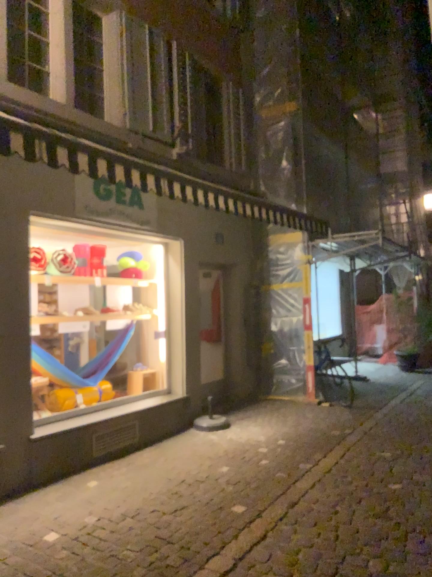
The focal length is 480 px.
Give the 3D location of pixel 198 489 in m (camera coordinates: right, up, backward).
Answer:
(-0.14, -1.75, -4.10)

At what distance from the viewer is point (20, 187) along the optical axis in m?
4.35

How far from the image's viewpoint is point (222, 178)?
477 cm

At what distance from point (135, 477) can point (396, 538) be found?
225 cm

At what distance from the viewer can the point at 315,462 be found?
15.3 ft

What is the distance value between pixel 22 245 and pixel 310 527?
327cm

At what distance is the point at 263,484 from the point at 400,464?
1342mm

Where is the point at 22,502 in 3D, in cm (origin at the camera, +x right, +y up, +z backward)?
(-154, -176, -388)

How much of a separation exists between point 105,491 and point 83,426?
805 millimetres

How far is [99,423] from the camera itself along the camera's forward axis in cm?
484

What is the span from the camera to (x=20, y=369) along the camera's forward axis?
423 centimetres

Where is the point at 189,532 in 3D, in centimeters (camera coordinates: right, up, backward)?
(-18, -174, -338)

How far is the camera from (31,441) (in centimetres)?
424

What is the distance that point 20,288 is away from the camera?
14.0ft

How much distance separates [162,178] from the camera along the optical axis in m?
4.01

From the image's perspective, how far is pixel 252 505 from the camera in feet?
12.5
